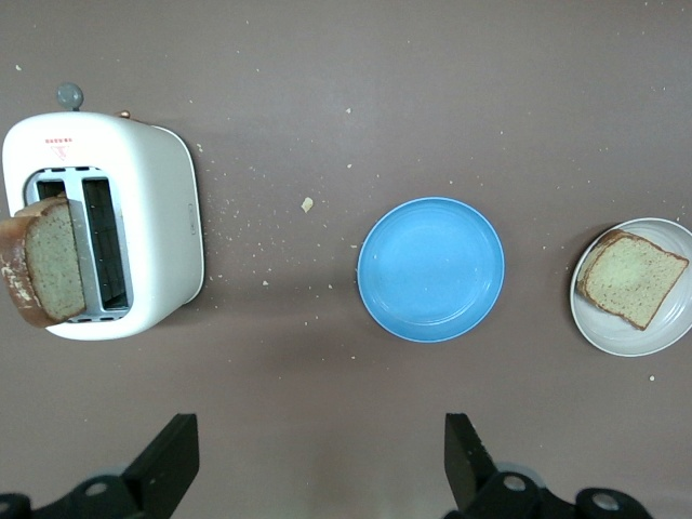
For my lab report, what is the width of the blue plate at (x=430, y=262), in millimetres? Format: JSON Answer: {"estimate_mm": 198}
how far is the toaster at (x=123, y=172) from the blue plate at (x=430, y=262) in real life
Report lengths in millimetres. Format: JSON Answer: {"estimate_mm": 385}
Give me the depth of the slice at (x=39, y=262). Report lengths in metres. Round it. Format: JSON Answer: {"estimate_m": 0.35}
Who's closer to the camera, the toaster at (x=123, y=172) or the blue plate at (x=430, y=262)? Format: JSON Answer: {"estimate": "toaster"}
